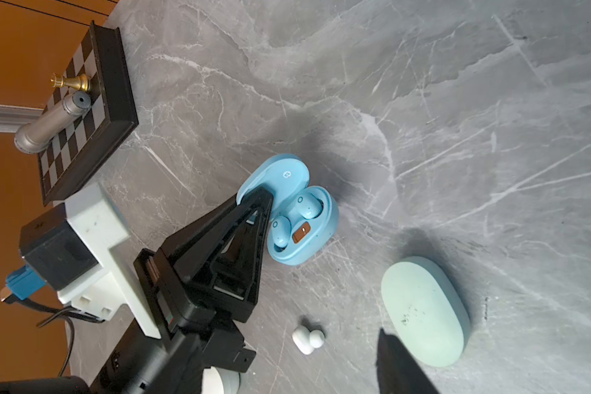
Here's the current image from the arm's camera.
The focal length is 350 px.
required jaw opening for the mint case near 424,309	4.3 centimeters
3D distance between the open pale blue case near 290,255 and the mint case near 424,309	8.9 centimeters
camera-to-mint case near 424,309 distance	20.7 centimeters
